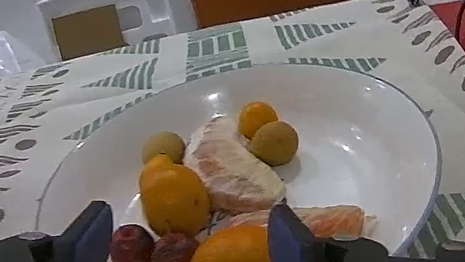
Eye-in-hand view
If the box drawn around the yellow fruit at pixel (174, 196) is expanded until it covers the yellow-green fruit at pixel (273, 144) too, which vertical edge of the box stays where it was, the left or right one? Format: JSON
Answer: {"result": "left"}
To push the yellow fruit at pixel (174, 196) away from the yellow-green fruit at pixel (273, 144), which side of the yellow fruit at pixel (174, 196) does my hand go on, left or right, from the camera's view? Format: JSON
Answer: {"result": "right"}
